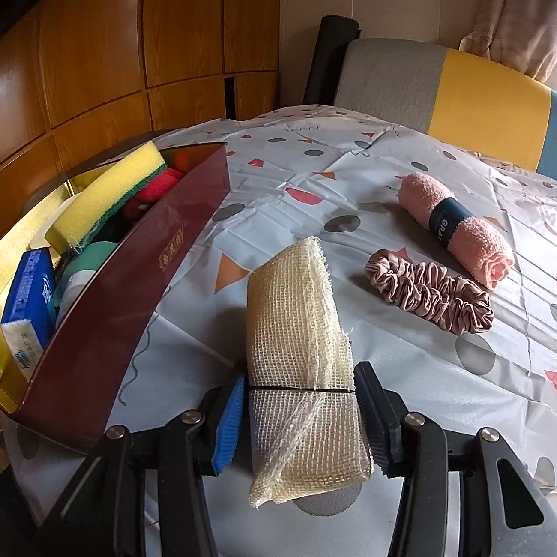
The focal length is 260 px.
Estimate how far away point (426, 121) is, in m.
0.636
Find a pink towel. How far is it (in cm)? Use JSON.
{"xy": [476, 244], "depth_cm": 15.7}
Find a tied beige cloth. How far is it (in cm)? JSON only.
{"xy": [309, 447], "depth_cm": 7.9}
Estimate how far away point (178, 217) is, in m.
0.159
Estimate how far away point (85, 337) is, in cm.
8.5
